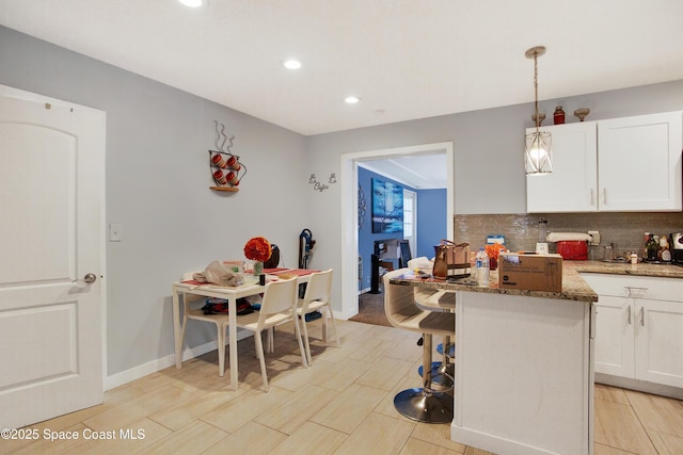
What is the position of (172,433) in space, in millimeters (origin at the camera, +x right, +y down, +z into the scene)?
(-1023, 1246, 2107)

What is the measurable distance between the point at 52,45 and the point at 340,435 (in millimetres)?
3208

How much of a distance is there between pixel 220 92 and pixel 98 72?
94 cm

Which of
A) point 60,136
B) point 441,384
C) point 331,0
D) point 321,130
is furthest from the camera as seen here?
point 321,130

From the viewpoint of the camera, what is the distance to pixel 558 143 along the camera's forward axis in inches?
124

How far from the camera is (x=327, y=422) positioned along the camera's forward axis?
2223 mm

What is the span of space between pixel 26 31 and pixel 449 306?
329cm

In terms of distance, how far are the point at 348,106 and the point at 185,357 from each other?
9.67ft

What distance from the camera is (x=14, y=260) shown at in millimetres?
2137

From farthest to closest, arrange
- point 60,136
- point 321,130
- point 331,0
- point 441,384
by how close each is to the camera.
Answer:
point 321,130, point 441,384, point 60,136, point 331,0

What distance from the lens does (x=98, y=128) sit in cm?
251

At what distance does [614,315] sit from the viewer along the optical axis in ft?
8.60

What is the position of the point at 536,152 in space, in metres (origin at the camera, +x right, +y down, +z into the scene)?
(1.32, -0.51, 2.36)

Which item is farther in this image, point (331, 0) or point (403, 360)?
point (403, 360)

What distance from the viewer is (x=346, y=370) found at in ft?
9.85

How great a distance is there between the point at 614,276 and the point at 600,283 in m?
0.11

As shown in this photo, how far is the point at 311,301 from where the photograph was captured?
3.20m

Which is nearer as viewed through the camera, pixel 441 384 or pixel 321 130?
pixel 441 384

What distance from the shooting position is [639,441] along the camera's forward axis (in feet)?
6.57

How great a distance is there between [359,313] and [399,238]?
366cm

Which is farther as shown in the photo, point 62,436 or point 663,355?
point 663,355

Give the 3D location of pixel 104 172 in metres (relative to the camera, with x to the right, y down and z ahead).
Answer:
(-1.77, -0.41, 2.59)

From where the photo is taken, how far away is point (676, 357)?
2449 millimetres
